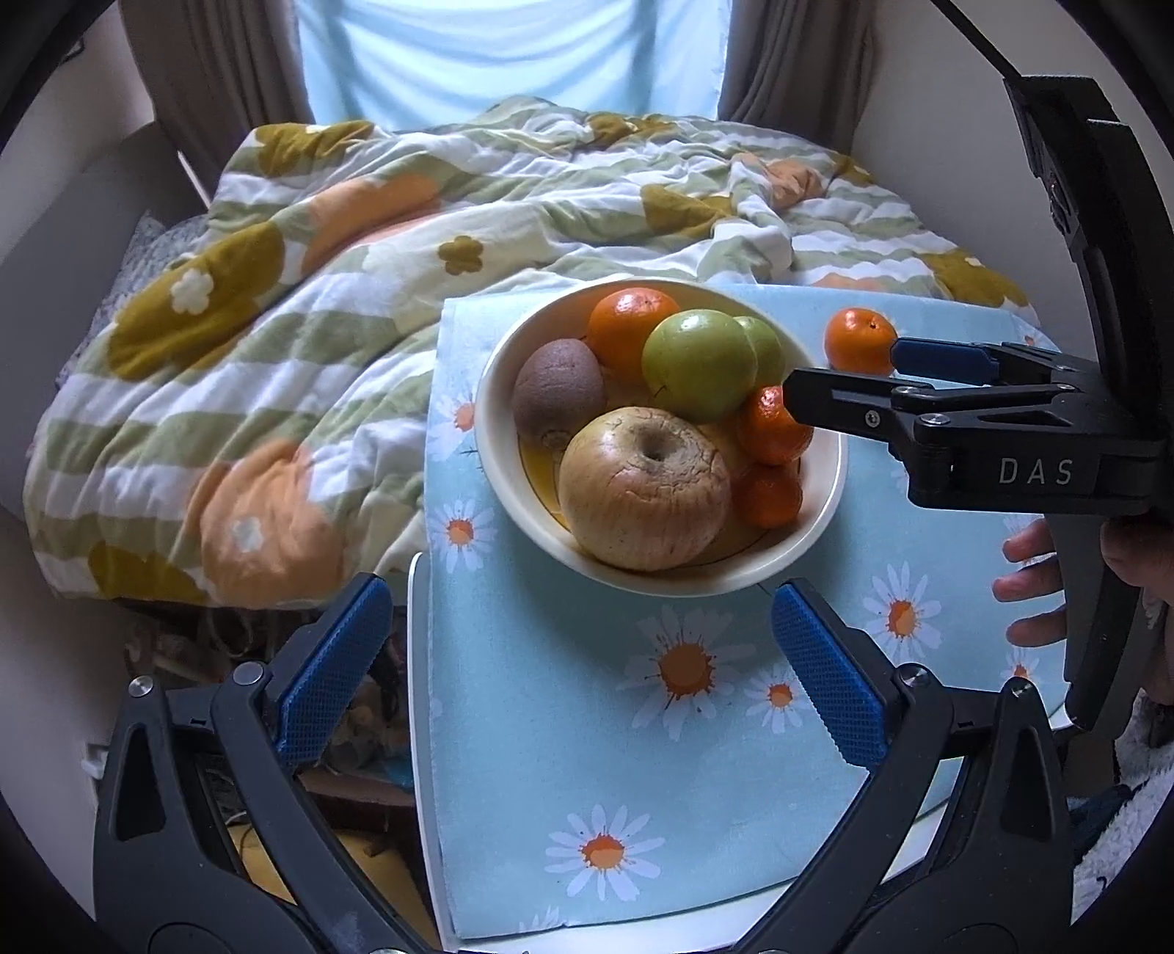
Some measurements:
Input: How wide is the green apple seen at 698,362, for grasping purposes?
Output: 0.052 m.
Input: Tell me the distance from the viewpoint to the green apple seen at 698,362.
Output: 0.187 m.
